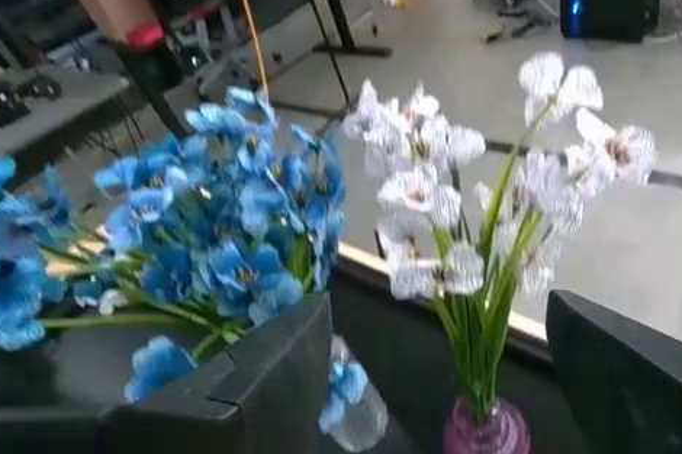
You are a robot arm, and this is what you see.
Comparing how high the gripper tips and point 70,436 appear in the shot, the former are higher.
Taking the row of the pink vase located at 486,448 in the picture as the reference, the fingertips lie above it.
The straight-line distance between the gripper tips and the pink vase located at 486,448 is 23.9 cm.
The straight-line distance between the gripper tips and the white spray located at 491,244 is 10.9 cm.
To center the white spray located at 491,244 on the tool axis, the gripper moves 2.8 cm right and 2.6 cm down.
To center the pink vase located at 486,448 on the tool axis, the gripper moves 4.3 cm right and 18.7 cm down.
